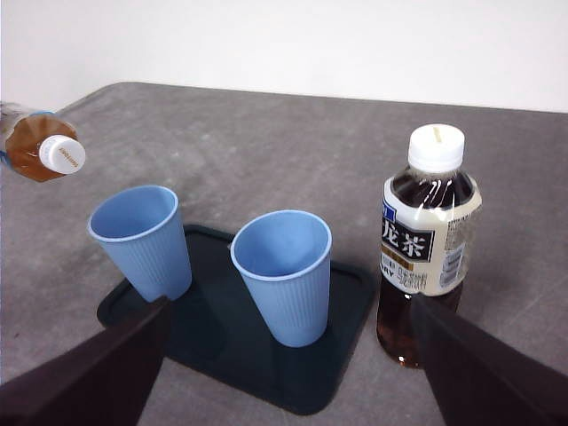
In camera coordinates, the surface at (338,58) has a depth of 72 cm.
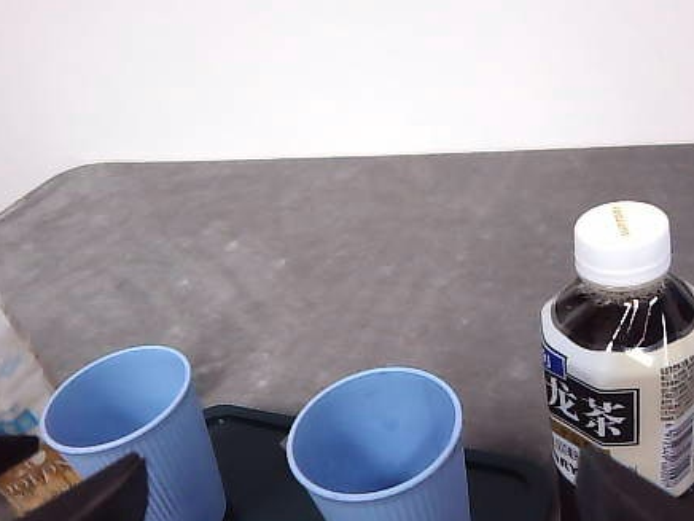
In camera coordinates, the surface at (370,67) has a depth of 78 cm.
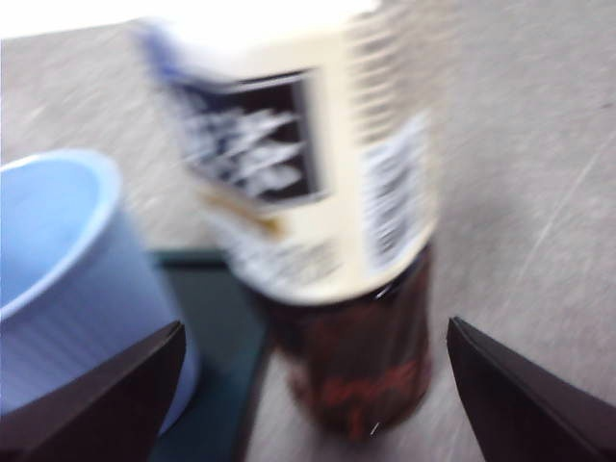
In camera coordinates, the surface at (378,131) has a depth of 9 cm.
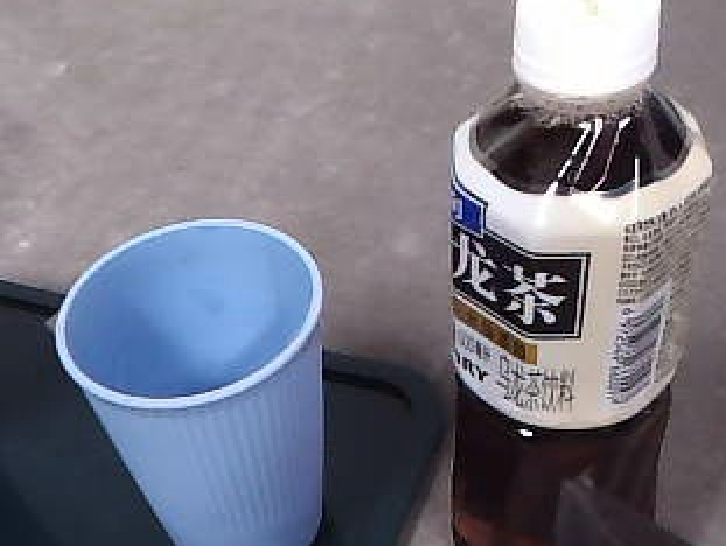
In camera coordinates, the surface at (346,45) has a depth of 63 cm.
